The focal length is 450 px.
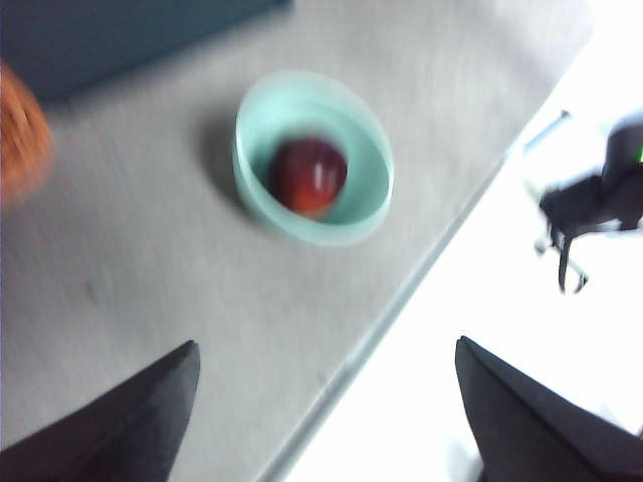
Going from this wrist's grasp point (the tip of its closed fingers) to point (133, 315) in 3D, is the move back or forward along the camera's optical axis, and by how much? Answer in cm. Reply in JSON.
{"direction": "forward", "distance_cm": 15.0}

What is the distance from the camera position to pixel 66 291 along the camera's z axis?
261 millimetres

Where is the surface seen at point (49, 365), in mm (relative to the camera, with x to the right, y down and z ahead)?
(-150, 66, 246)

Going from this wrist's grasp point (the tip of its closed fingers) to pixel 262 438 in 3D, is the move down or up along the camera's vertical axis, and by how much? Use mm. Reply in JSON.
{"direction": "down", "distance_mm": 94}

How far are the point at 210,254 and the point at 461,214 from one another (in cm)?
25.2

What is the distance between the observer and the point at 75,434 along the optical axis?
0.078m

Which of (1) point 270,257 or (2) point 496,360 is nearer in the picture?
(2) point 496,360

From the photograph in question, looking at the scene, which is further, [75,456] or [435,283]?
[435,283]

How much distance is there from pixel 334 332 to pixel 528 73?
45.2 centimetres

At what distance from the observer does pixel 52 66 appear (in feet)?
0.966

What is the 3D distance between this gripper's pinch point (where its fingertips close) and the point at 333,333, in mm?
214

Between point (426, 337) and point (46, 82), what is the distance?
0.323 meters

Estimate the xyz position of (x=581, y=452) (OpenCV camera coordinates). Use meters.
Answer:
(0.039, 0.033, 0.071)

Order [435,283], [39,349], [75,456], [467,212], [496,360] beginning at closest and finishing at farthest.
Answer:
1. [75,456]
2. [496,360]
3. [39,349]
4. [435,283]
5. [467,212]

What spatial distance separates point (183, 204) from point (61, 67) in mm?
116

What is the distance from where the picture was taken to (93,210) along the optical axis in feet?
0.924

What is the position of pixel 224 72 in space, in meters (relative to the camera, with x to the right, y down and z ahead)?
(-0.082, -0.134, 0.362)

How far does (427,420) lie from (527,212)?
25.7 centimetres

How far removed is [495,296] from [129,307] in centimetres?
31.1

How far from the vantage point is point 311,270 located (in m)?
0.343

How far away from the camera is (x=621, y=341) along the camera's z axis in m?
0.493

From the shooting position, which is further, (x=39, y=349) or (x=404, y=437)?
(x=404, y=437)

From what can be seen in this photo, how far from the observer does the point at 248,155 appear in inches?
12.84

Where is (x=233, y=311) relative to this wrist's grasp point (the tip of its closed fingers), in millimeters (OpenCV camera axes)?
(-64, 17, 180)

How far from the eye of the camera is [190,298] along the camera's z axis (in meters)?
0.292

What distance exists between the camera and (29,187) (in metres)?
0.269

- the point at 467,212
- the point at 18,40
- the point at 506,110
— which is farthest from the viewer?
the point at 506,110
